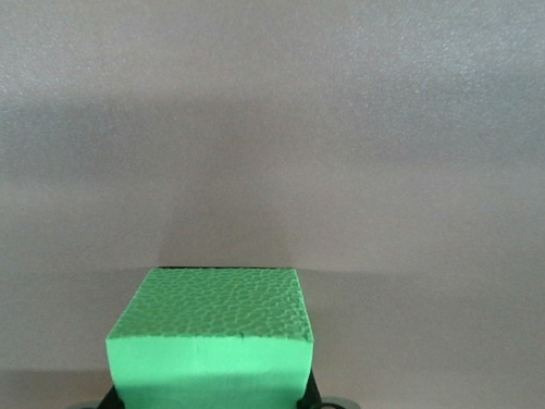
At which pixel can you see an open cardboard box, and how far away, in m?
Not in view
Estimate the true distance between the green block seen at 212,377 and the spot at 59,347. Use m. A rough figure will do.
0.10 m
